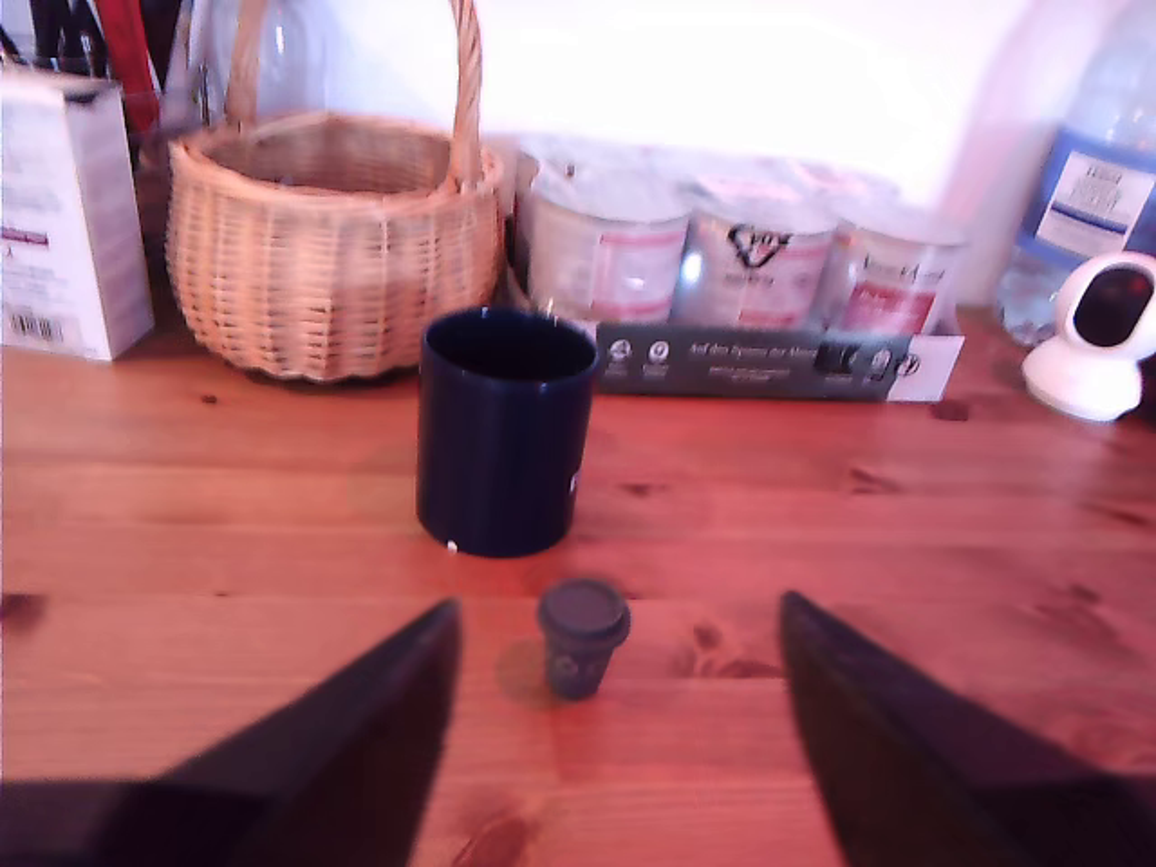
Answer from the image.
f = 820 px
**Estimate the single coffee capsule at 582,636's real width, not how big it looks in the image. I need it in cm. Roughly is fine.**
Around 3 cm.

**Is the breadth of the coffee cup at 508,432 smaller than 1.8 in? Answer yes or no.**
No.

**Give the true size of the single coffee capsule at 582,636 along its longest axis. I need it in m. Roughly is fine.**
Around 0.05 m.

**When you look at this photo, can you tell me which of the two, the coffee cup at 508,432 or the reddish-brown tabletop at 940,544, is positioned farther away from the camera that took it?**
The reddish-brown tabletop.

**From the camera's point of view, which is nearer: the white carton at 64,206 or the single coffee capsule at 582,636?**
The single coffee capsule.

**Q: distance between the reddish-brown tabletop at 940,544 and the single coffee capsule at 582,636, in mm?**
Around 248 mm.

